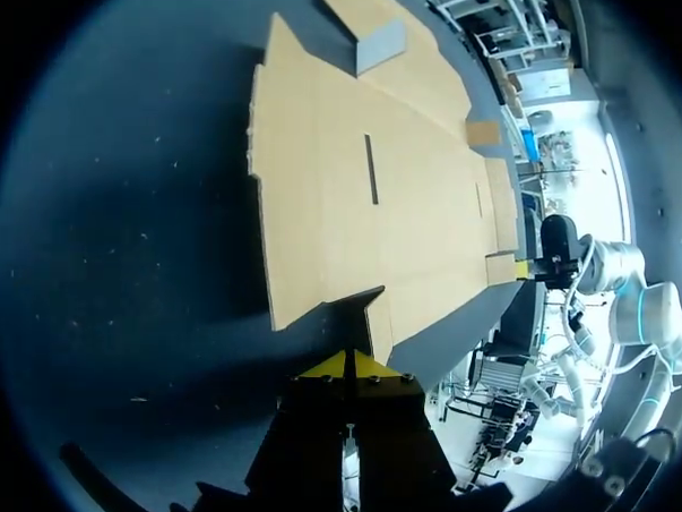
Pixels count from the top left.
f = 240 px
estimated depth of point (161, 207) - 65 mm.
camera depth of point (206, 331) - 74 mm.
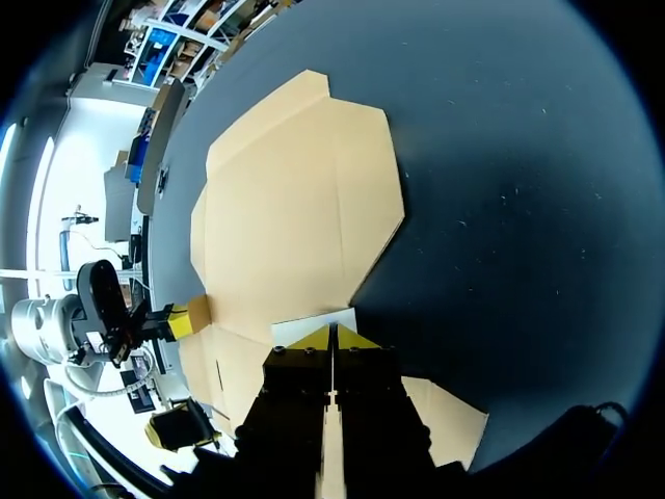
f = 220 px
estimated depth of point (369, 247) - 108 mm.
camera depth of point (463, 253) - 83 mm.
